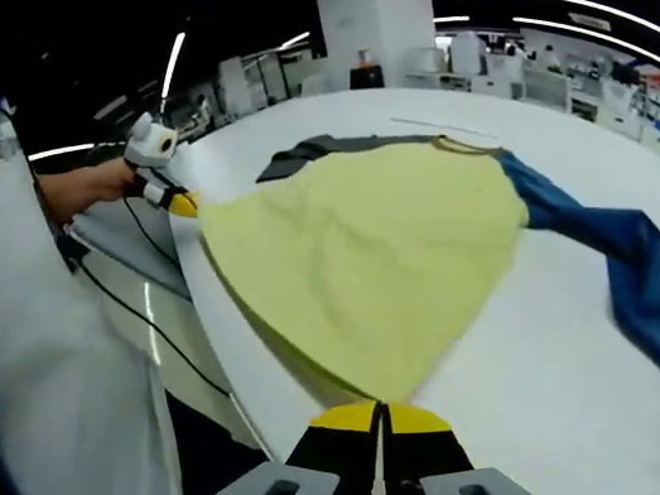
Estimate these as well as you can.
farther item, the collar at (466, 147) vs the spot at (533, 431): collar at (466, 147)
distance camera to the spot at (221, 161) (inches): 29.3
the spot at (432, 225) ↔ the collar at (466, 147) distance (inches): 10.0
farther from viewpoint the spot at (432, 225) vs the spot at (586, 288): spot at (432, 225)
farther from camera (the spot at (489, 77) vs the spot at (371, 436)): spot at (489, 77)
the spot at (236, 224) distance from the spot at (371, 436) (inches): 13.3
